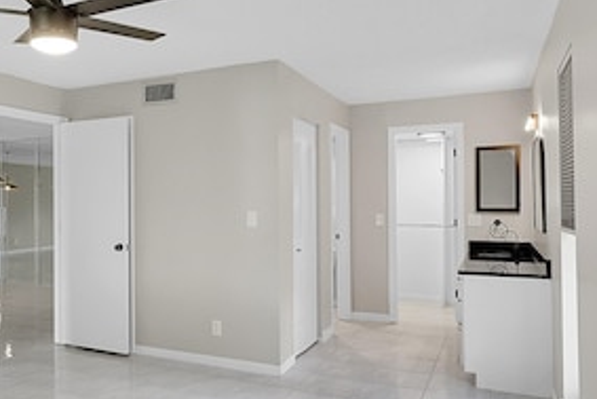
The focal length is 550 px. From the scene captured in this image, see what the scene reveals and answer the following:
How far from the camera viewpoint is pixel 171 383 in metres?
4.11

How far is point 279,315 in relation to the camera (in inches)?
172

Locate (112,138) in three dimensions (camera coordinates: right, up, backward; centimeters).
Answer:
(-173, 57, -480)

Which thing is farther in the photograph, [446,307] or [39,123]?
[446,307]

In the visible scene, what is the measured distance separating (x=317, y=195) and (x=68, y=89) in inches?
105

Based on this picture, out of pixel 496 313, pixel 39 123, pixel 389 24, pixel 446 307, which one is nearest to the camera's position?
pixel 389 24

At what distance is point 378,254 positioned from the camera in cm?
655

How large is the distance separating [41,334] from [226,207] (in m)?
2.65

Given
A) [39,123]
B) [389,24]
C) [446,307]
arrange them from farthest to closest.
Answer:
[446,307] → [39,123] → [389,24]

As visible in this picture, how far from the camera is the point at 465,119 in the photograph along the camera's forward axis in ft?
20.5

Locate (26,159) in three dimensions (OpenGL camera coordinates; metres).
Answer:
(-3.90, 0.57, -7.22)

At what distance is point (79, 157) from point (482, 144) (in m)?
4.16

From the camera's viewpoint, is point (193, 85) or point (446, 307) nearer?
point (193, 85)

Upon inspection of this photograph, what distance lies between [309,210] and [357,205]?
1.46 metres

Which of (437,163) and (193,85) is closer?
(193,85)

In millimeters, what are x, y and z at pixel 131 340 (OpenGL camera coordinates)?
(-1536, -1285, -4768)

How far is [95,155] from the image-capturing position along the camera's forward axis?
4874mm

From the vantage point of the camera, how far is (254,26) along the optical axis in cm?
352

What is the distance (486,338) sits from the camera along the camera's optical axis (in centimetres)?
433

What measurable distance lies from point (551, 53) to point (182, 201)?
2899mm

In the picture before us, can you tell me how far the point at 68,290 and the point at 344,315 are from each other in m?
3.21

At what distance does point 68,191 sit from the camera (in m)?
5.00

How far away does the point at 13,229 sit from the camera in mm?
7562
